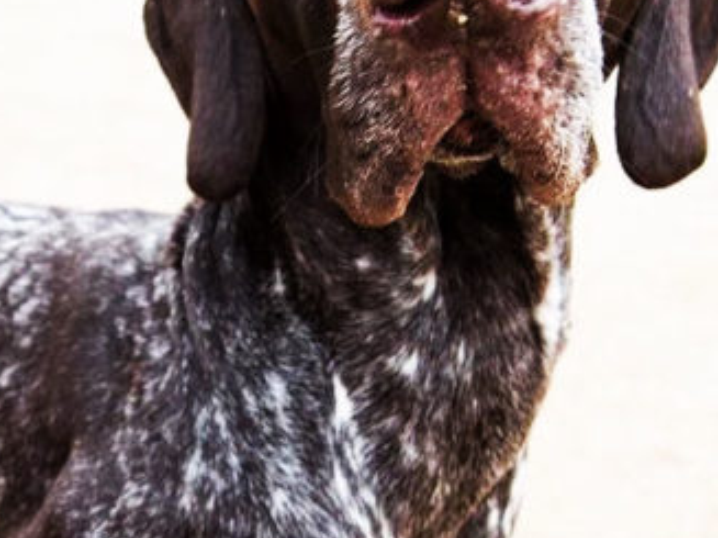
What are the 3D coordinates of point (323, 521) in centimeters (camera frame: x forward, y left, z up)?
(166, 5, -35)

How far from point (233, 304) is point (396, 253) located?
0.83 feet

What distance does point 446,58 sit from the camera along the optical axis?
1.34 meters

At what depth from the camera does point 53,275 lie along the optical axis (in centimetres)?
196

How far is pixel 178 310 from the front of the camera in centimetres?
180

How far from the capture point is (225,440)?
5.49 ft

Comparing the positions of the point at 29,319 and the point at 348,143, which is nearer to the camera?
the point at 348,143

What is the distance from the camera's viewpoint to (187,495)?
1662 mm

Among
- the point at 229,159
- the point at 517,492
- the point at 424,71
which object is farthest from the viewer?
the point at 517,492

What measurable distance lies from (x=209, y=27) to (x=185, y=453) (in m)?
0.62

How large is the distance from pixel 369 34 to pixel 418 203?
15.0 inches

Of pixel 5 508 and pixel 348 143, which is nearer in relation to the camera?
pixel 348 143

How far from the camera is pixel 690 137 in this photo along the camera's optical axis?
5.73 ft

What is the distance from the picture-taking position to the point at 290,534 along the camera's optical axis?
5.41 ft

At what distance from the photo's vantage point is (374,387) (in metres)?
1.71

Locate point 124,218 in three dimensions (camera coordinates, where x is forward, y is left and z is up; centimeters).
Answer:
(220, 45, 10)

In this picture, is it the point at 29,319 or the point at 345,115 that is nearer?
the point at 345,115

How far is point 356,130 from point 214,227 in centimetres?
41

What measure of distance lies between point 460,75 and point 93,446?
2.67 ft

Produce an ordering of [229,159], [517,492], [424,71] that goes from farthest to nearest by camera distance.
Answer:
1. [517,492]
2. [229,159]
3. [424,71]

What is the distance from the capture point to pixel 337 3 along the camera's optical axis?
4.79 ft

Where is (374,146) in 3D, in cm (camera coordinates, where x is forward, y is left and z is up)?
(146, -2, 15)

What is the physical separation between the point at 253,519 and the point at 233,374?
0.21 meters
